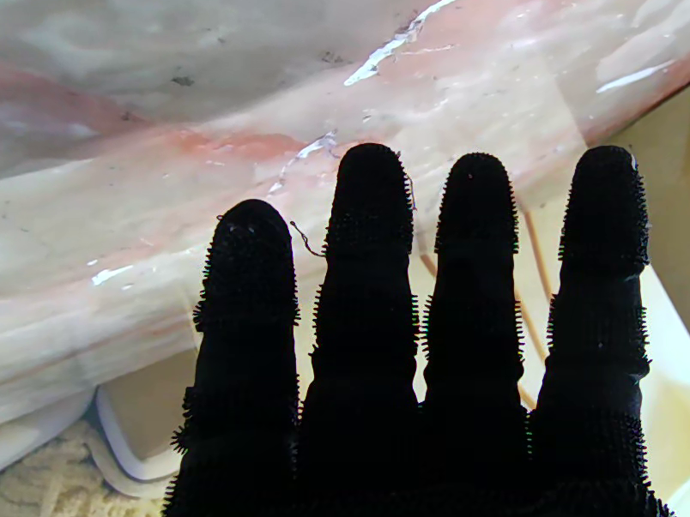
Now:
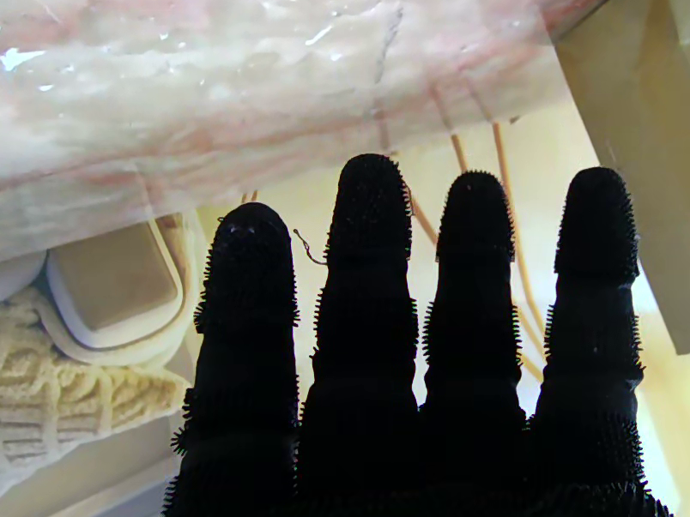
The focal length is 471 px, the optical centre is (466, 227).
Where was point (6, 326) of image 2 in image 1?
[57, 463]
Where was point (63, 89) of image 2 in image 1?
[143, 281]
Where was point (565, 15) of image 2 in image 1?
[606, 133]
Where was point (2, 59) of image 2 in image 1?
[94, 275]
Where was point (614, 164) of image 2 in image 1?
[664, 264]
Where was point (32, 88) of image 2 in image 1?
[116, 287]
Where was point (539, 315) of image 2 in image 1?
hidden
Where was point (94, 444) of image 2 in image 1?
out of view
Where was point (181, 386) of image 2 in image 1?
hidden
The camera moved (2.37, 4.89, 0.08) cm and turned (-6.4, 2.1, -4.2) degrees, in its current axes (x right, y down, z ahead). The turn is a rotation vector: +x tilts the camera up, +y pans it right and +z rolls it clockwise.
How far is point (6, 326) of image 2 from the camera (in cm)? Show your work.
In image 1: (57, 463)
Lens distortion: too large to triangulate
Depth ≈ 42.8 cm
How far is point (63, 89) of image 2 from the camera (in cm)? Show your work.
In image 1: (143, 281)
Lens distortion: small
Without the rotation = (143, 281) rotated by (6.4, -2.1, 4.2) degrees = (117, 204)
Shift in y = 204 - 89 = 115 px
Pixels from centre = 204 - 227 = -23 px
Depth = (focal length × move down - pixels from centre × move ahead) / shift = (471 × 4.89 - (-23) × 0.08) / 115 = (2303.19 - (-1.84)) / 115 = 2305.03 / 115 = 20.0 cm
